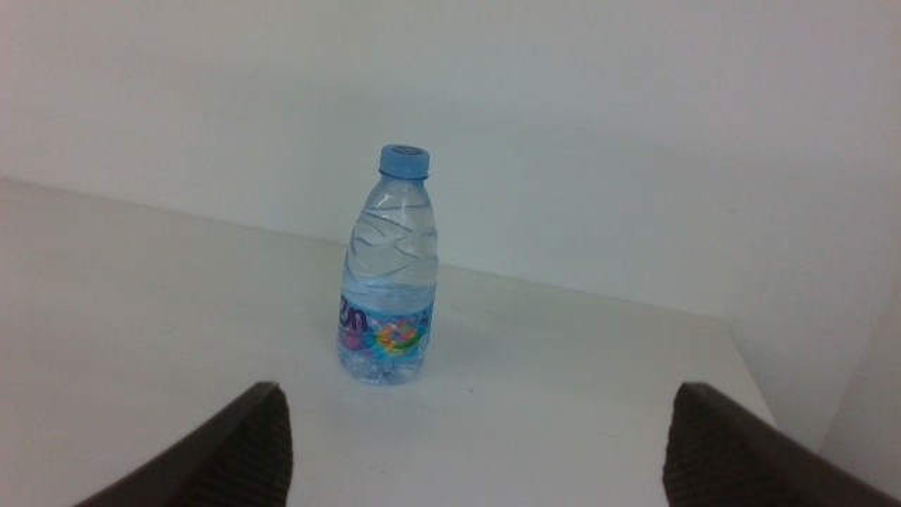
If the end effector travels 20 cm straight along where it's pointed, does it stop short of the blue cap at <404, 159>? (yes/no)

yes

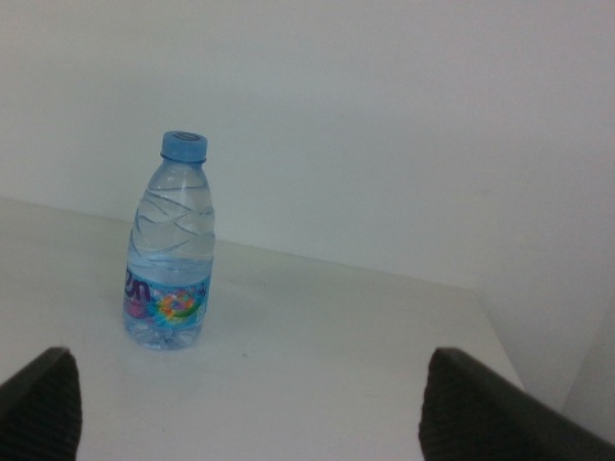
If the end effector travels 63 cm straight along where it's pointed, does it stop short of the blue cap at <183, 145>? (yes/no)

no

